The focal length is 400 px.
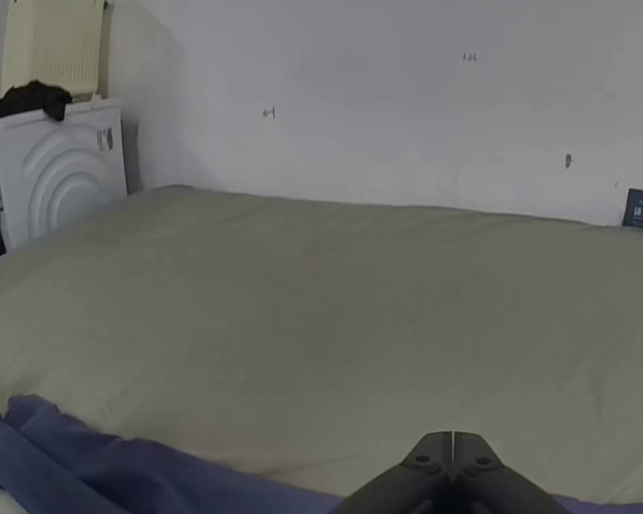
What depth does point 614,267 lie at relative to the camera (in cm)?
66.5

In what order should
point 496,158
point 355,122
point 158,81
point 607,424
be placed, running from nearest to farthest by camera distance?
point 607,424 < point 496,158 < point 355,122 < point 158,81

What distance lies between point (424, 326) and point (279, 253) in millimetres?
363

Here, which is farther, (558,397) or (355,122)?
(355,122)

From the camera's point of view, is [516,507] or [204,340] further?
[204,340]

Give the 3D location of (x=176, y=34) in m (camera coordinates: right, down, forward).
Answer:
(-0.597, -0.798, 1.328)

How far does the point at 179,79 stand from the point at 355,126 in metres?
0.716

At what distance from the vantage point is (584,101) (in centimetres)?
93.6

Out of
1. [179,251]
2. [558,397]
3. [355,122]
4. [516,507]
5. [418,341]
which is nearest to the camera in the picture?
[516,507]

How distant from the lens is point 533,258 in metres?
0.732

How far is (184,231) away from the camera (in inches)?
37.78

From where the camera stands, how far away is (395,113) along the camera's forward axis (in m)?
1.158

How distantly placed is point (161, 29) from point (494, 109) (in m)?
1.256

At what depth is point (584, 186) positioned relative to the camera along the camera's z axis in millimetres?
1020

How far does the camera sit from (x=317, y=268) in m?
0.729

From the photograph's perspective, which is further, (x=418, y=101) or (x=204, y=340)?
(x=418, y=101)

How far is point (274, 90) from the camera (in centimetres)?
126.9

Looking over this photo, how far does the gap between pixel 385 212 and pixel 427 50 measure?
50.7 cm

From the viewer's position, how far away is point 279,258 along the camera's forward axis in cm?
78.5

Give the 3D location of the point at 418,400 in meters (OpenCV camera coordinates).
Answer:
(0.097, 0.154, 0.401)

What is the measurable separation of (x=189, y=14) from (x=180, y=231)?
0.882 m

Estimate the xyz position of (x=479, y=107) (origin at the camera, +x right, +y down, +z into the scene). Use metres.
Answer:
(0.443, -0.449, 1.060)

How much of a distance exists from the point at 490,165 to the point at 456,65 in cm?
32.1
